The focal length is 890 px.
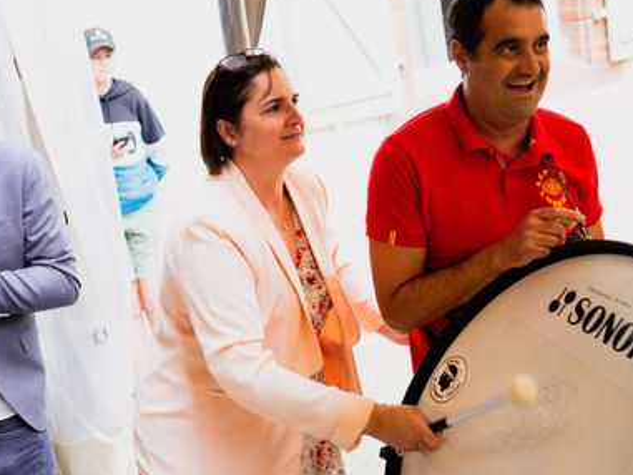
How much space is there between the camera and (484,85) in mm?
1931

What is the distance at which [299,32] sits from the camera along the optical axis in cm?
544

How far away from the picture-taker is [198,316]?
5.82ft

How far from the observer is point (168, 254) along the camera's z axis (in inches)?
73.5

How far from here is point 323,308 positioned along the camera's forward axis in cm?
203

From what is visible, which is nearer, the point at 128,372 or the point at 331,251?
the point at 331,251

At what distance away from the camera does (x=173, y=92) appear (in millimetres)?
5098

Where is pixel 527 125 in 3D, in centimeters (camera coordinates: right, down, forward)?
(47, -25, 200)

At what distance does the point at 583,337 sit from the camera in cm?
157

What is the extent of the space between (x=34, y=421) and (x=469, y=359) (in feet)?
3.61

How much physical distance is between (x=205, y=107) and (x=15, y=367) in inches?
31.7

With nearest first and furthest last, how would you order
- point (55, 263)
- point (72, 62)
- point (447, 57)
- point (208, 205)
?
point (208, 205), point (55, 263), point (72, 62), point (447, 57)

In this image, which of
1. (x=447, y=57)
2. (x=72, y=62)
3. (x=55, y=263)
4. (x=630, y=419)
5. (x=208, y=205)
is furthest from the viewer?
(x=447, y=57)

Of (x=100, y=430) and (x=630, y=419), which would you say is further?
(x=100, y=430)

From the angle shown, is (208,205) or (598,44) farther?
(598,44)

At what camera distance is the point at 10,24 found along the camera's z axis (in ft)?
8.93

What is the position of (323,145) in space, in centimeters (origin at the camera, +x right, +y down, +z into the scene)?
(4, -58, 565)

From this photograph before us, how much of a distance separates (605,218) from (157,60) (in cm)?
308

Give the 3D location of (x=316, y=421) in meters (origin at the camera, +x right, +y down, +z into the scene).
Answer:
(0.00, 0.35, 1.72)

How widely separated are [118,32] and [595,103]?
127 inches

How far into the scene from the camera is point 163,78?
5.08 metres

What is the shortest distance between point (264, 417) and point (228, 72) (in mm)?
747

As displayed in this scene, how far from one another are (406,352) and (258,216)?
10.8ft
